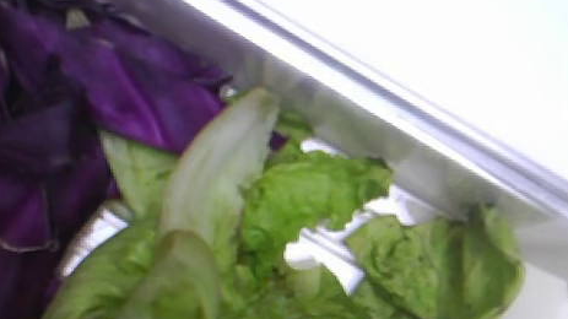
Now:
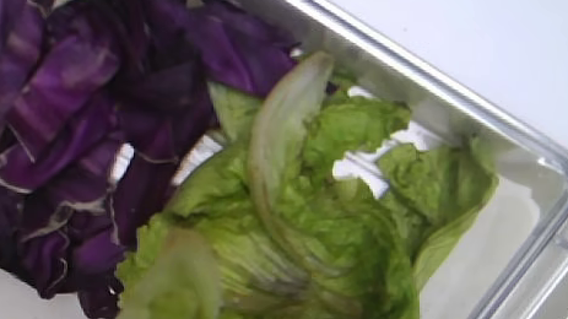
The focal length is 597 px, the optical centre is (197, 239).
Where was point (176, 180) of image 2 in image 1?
[64, 272]
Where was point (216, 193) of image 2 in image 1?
[114, 293]
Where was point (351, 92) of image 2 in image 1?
[306, 146]
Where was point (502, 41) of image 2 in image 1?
[506, 75]
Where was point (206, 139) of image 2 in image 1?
[106, 213]
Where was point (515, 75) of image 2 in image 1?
[527, 120]
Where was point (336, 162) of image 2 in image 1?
[289, 245]
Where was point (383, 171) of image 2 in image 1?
[355, 254]
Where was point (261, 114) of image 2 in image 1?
[175, 178]
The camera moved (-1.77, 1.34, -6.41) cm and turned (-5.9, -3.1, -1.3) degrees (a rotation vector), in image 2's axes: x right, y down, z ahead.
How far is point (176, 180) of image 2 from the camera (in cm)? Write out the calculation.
Match in image 1: (64, 272)
Lens distortion: small
Without the rotation = (64, 272) rotated by (5.9, 3.1, 1.3) degrees = (98, 208)
Parallax in x = 98 - 176 = -78 px
Pixels from centre = 98 - 197 = -99 px
Depth = (focal length * move right - pixels from centre * move ahead) / parallax = (597 * (-1.77) - (-99) * (-6.41)) / (-78) = (-1056.69 - 634.59) / (-78) = -1691.28 / (-78) = 21.7 cm
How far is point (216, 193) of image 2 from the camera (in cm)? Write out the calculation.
Match in image 1: (114, 293)
Lens distortion: small
Without the rotation = (114, 293) rotated by (5.9, 3.1, 1.3) degrees = (146, 230)
Parallax in x = 146 - 216 = -70 px
Pixels from centre = 146 - 197 = -51 px
Depth = (focal length * move right - pixels from centre * move ahead) / parallax = (597 * (-1.77) - (-51) * (-6.41)) / (-70) = (-1056.69 - 326.91) / (-70) = -1383.6 / (-70) = 19.8 cm
